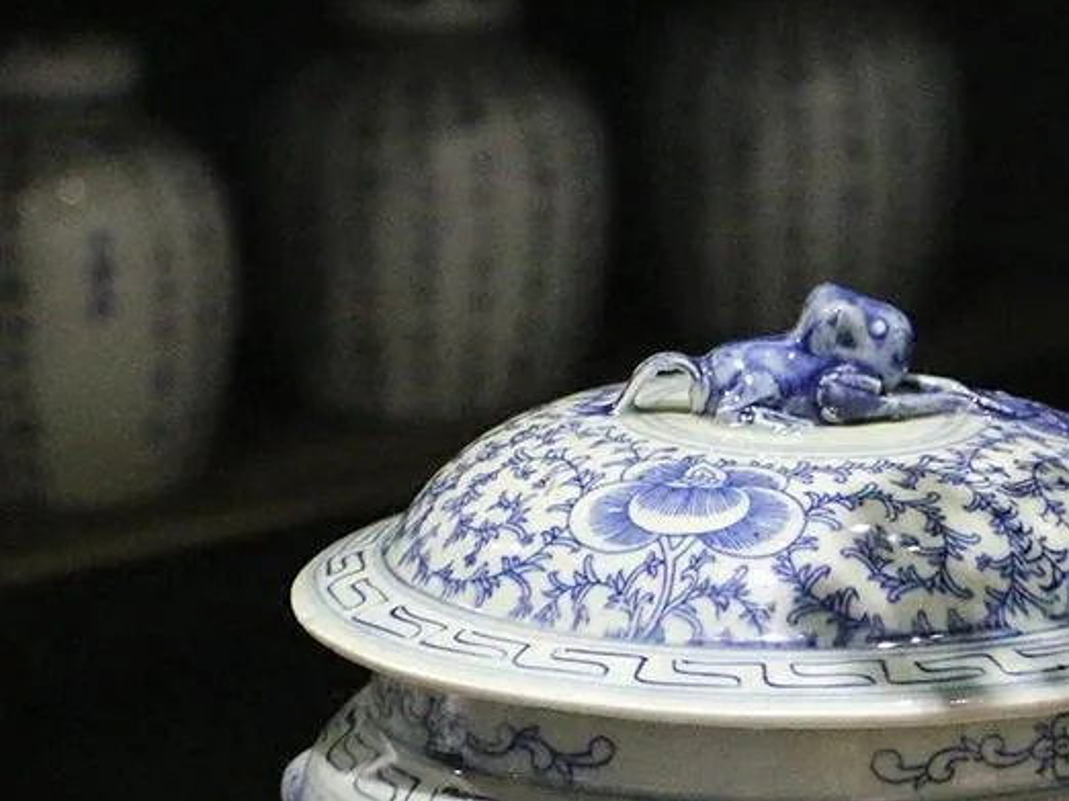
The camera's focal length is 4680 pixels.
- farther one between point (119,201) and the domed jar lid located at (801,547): point (119,201)
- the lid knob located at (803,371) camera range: 103cm
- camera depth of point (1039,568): 100cm
